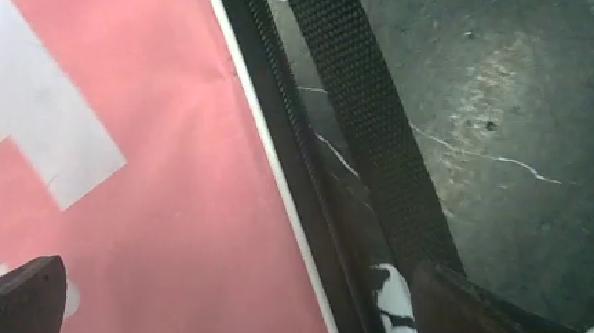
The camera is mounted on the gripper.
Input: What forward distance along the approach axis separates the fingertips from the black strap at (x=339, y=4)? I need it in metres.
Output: around 0.072m
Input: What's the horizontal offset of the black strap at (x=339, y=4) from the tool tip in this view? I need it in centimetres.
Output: right 2.9cm
